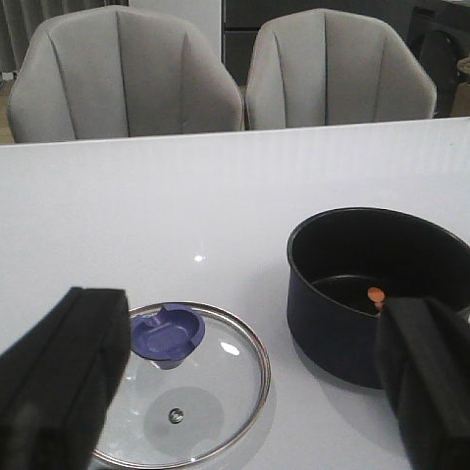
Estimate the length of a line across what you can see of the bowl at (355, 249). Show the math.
Actual size ≈ 18.0 cm
Edges: (295, 341), (438, 226)
Size in pixels = √((438 − 295)² + (341 − 226)²) = 184 px
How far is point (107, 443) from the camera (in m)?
0.366
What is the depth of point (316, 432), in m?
0.381
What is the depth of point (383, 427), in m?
0.387
